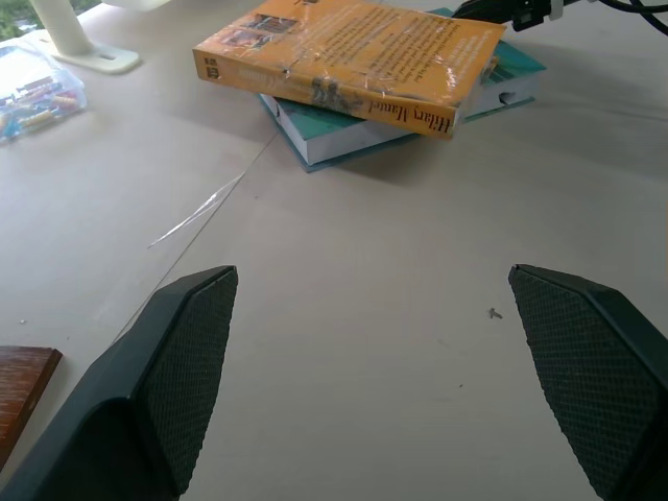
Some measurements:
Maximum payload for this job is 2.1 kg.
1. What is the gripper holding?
The gripper is not holding anything.
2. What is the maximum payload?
2.1 kg
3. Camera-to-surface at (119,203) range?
Approximately 300 millimeters.
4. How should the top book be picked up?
Grip it gently by its overhanging edges and keep it level so the book underneath isn't dragged along.
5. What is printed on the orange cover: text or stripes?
Text
